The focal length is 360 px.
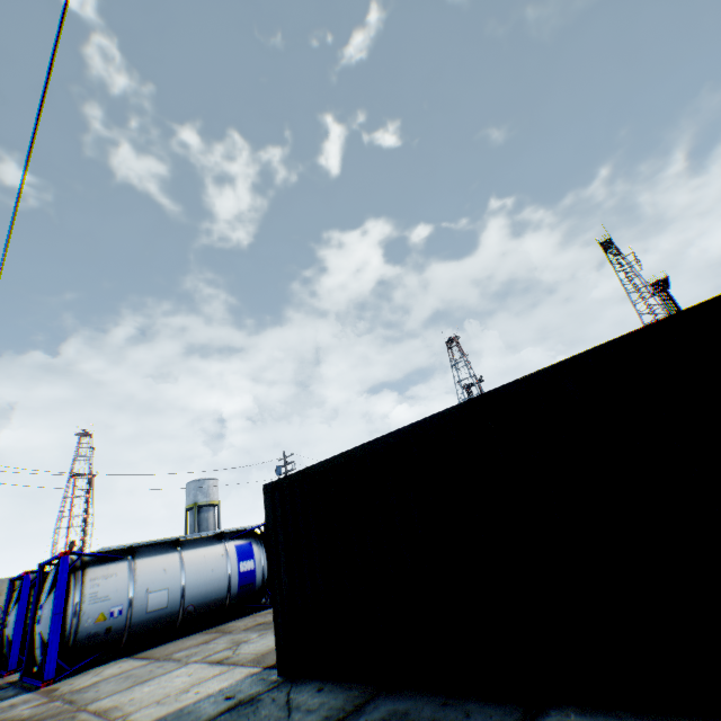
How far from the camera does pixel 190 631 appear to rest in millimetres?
12297

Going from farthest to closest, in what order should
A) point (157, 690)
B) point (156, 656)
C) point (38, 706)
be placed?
point (156, 656) > point (38, 706) > point (157, 690)

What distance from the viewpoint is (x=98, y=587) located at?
10.4 meters

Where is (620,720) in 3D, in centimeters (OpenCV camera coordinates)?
(212, 293, 294)

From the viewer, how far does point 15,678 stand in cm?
1087

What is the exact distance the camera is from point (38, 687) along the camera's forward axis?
8.92m

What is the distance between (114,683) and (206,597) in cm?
468

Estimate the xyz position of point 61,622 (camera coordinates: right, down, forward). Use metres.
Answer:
(-7.89, 6.91, 9.52)

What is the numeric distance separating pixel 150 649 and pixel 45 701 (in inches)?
137

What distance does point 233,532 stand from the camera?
14.5 meters

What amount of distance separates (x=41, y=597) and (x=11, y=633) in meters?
4.19

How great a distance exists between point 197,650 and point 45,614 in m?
4.76

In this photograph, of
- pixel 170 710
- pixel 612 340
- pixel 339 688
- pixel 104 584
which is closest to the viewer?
pixel 612 340

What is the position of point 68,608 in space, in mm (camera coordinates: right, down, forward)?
(-7907, 6718, 9750)

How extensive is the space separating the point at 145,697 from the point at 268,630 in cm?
382

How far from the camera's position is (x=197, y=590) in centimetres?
1210

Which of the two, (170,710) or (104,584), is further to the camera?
(104,584)

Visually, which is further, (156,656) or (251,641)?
(156,656)

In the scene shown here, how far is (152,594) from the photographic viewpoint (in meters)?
11.2

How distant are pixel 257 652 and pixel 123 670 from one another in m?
3.96

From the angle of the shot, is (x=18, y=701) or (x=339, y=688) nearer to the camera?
(x=339, y=688)

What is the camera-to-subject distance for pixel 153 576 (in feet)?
37.5

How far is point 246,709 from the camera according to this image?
15.8ft
